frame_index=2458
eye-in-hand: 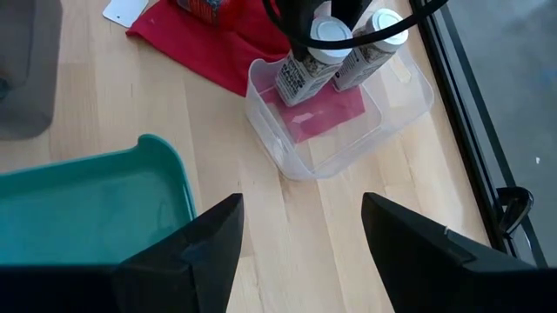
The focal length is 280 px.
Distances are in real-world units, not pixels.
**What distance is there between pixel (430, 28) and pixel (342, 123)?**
241 mm.

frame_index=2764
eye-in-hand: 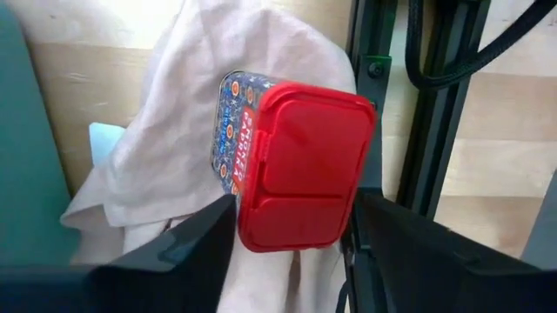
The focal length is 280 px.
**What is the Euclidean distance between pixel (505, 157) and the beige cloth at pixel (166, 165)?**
251 mm.

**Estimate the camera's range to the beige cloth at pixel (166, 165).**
164 mm.

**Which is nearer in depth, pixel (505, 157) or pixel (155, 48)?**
Pixel (155, 48).

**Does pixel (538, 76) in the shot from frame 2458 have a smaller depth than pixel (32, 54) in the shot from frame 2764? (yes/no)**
No.

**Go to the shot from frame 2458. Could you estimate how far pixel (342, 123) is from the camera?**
387 mm.

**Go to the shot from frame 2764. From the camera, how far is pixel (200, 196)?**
178 mm.

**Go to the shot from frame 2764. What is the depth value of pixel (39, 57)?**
167 mm.

